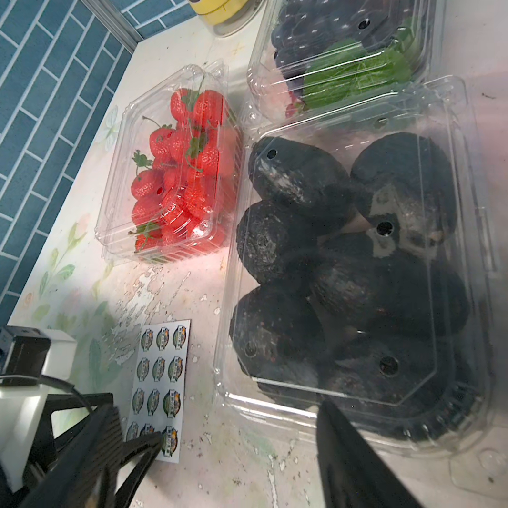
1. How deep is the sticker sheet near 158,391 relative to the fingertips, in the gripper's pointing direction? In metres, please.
Roughly 0.163 m
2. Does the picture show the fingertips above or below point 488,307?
Below
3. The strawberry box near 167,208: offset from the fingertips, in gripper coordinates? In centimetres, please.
Left by 4.3 cm, then down by 3.6 cm, then forward by 23.2 cm
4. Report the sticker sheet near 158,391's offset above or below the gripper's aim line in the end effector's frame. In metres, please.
Down by 0.195 m
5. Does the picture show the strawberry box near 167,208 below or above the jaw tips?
Above
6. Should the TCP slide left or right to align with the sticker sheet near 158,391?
Left
